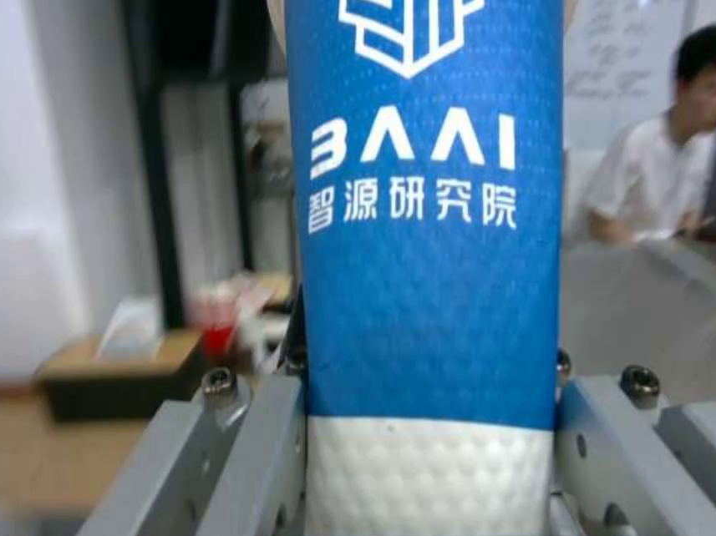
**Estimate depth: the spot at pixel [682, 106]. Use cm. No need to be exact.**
135

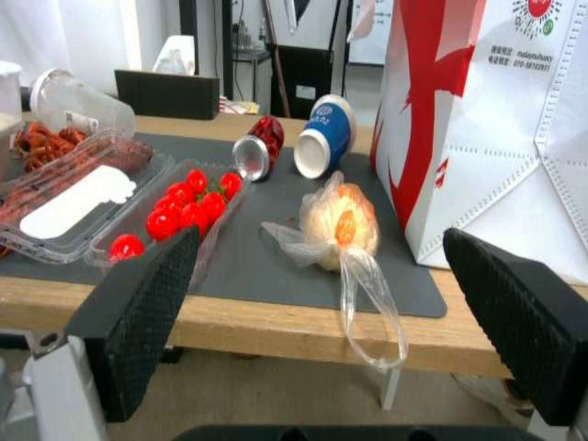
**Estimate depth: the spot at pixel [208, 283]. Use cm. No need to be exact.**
27

